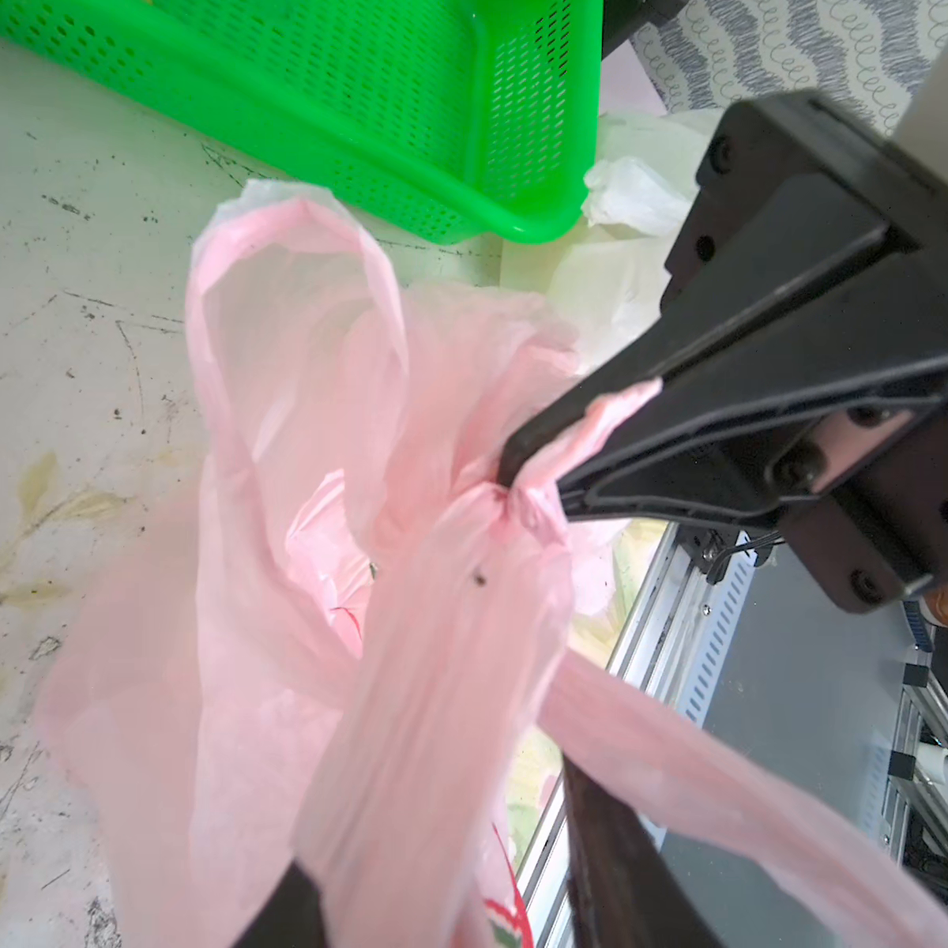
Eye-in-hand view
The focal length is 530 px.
How far ahead of the fingertips is the green basket at pixel (427, 107), measured along the gripper's pointing direction, in cm?
Answer:
~39.3 centimeters
How far should the hand move laterally to line up with the green basket at pixel (427, 107), in cm?
Answer:
left 3.5 centimeters
In the picture from the camera on the wrist, what's the up/down difference between the green basket at pixel (427, 107) and the gripper's direction line, in cm?
Answer:
up 12.8 centimeters
